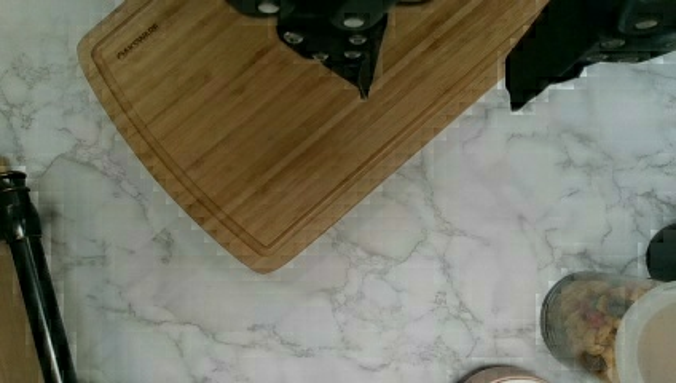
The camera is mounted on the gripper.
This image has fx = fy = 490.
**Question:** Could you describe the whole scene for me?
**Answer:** A wooden cutting board with a groove around its edge lies at an angle on a white surface with grey marble veining, and dark gripper parts reach in from the top. At the lower right is a clear container with brown and reddish contents, next to a round pale object. A black pole-like object runs along the left edge.

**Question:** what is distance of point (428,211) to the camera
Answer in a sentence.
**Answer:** Measured from the camera, point (428,211) is 47.0 cm away.

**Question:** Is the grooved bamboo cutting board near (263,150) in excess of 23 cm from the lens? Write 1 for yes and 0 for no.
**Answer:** 1

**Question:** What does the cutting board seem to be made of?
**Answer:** It seems to be made of wood or bamboo.

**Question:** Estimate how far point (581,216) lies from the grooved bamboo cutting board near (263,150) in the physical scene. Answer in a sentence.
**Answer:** The Euclidean distance from the grooved bamboo cutting board near (263,150) to point (581,216) measures 30.6 cm.

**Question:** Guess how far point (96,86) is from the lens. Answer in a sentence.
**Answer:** Point (96,86) lies at roughly 48.6 cm from the camera.

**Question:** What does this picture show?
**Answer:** It shows a view looking down at a wooden cutting board on a marble-patterned surface, with black gripper fingers at the top and a few containers at the lower right.

